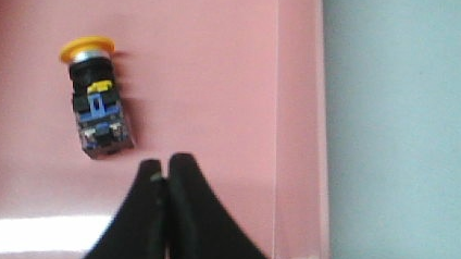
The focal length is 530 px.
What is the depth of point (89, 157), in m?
0.345
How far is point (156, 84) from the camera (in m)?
0.374
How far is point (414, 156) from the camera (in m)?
0.353
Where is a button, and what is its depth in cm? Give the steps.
Location: (96, 100)
Edges: (84, 37), (112, 154)
Apparent size = √((112 - 84)² + (154 - 37)²) = 120 px
Physical size ≈ 7.9 cm
Depth = focal length × physical size / apparent size = 530 × 7.9 / 120 = 34.9 cm
